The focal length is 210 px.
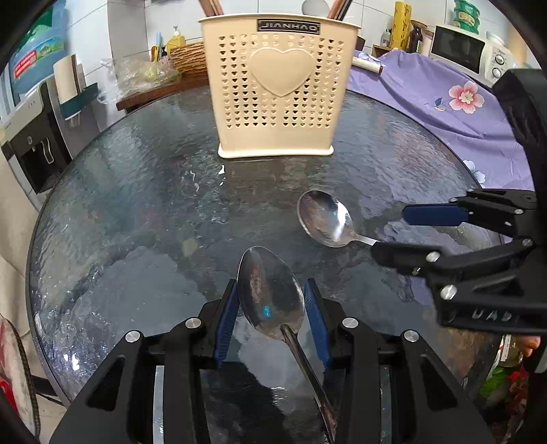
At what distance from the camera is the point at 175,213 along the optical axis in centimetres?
17.2

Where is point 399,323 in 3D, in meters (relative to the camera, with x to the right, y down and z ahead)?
(0.087, 0.065, 0.115)

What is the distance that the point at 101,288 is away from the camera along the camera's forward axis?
0.403 feet

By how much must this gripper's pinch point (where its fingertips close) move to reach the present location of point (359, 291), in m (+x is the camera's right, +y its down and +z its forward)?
(0.059, 0.007, 0.001)

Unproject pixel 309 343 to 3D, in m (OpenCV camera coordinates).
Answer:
(0.022, 0.067, 0.111)

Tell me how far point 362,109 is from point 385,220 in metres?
0.325

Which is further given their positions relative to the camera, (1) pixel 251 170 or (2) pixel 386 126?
(2) pixel 386 126

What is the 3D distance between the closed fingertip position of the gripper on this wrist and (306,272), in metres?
0.026

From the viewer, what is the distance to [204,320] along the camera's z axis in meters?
0.078

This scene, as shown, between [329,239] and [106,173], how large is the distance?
0.298 m

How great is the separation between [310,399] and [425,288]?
0.394 ft

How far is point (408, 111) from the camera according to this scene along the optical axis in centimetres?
55.5

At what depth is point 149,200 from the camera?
0.182m

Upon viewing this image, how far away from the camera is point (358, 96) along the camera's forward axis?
1.442 feet

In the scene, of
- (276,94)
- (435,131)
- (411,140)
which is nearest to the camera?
(276,94)

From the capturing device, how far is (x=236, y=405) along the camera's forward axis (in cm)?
8.6

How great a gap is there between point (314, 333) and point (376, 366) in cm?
3.9

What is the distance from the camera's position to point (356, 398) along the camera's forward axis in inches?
1.56

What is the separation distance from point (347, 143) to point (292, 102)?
115mm

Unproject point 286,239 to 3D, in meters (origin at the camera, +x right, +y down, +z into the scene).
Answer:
(0.010, 0.007, 0.158)

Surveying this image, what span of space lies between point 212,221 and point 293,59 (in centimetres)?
15.9

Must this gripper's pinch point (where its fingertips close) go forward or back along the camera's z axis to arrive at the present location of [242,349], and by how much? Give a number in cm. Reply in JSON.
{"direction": "back", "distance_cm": 2.2}

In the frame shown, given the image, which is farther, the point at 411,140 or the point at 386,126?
the point at 386,126

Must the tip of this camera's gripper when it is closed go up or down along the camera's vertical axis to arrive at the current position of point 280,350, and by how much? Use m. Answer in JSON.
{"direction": "down", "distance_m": 0.036}

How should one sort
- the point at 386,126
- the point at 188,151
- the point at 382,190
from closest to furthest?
the point at 382,190, the point at 188,151, the point at 386,126

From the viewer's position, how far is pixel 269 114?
0.609 feet

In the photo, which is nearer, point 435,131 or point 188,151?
point 188,151
